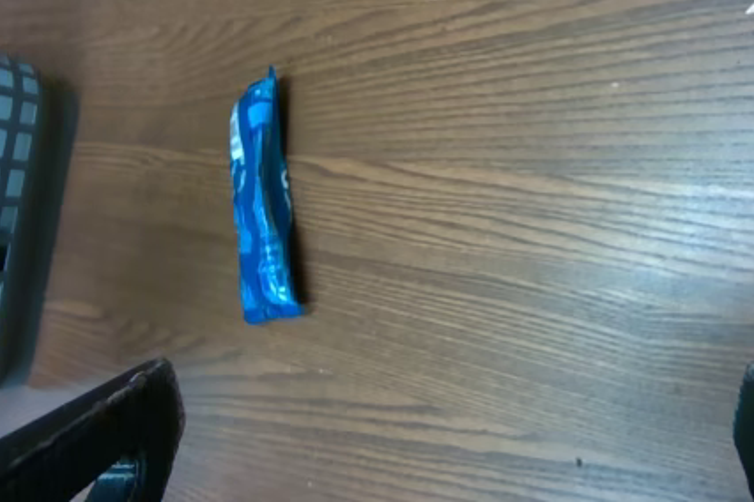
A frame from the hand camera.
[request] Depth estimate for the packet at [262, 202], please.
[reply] I'd estimate 433 millimeters.
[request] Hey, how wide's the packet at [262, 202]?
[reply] Looks like 43 millimeters.
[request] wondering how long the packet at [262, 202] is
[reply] About 185 millimeters.
